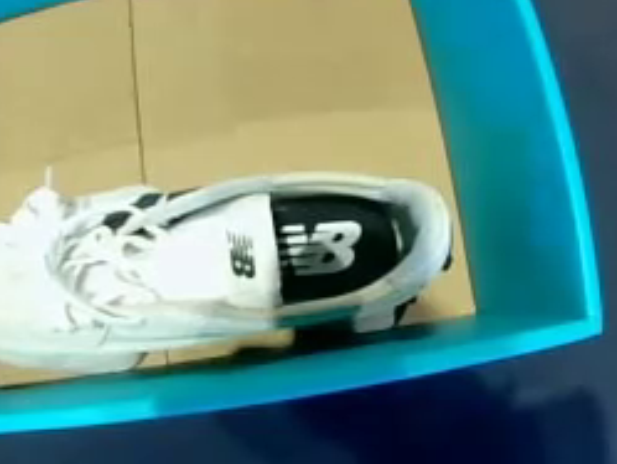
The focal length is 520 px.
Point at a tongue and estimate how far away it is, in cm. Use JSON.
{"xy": [216, 254], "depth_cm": 23.9}
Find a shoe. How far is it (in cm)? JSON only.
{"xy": [107, 279], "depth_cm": 24.6}
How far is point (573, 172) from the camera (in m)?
0.211
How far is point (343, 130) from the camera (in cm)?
34.3
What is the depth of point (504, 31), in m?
0.233
